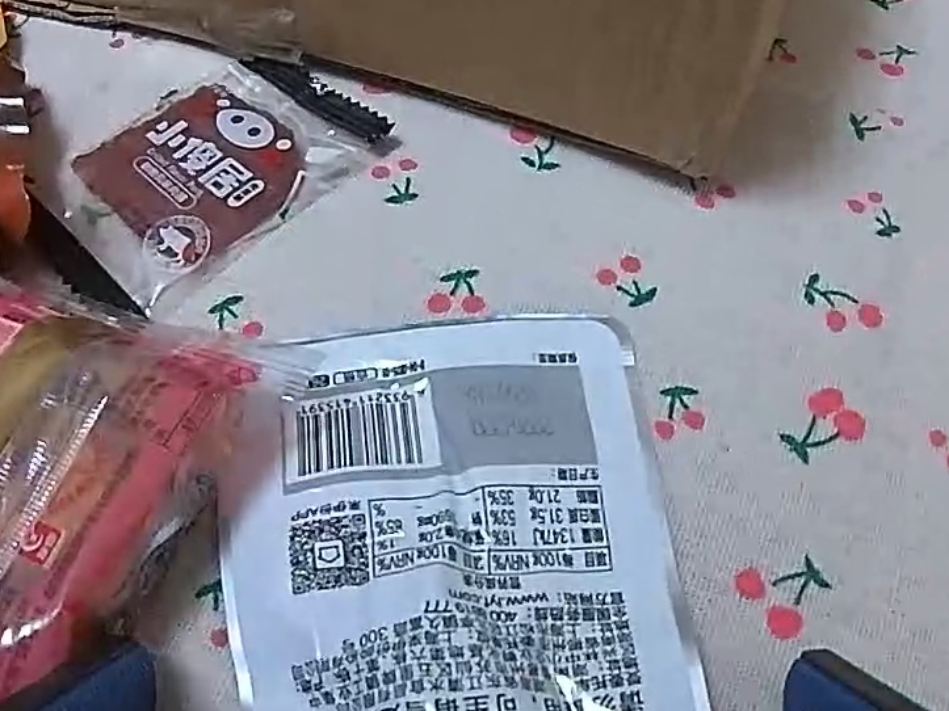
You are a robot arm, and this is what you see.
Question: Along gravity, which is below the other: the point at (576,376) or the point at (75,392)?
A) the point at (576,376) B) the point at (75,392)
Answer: A

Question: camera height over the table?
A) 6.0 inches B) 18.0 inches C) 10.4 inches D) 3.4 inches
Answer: A

